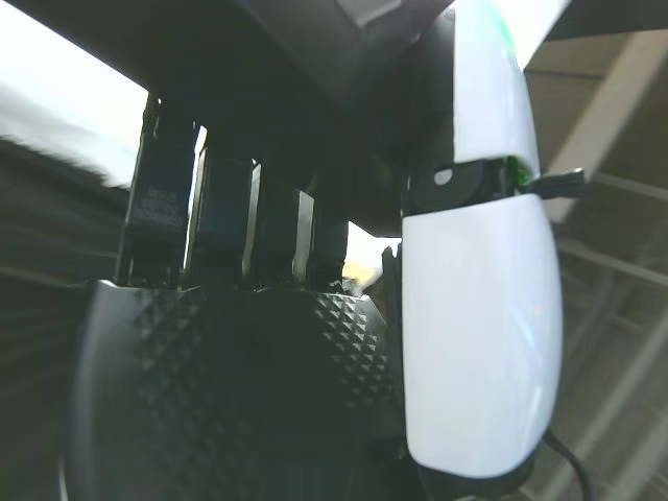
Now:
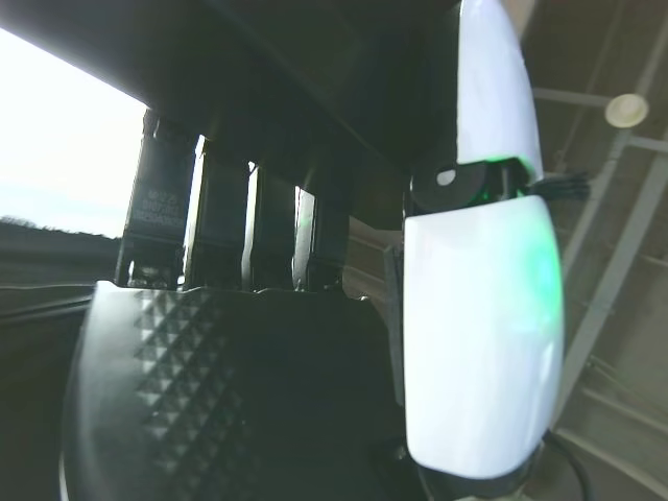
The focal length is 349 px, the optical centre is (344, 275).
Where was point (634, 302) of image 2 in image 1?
out of view
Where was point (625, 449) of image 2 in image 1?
out of view
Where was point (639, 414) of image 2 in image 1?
out of view
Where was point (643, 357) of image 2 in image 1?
out of view
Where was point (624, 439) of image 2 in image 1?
out of view
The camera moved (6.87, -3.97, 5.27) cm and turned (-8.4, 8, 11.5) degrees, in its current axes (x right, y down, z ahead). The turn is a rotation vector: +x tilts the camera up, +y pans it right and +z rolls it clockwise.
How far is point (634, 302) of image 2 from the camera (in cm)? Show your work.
Match in image 1: out of view, so can't triangulate
Depth by eye ≈ 208.7 cm
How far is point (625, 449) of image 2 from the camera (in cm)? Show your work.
Match in image 1: out of view, so can't triangulate
Depth by eye ≈ 213.0 cm
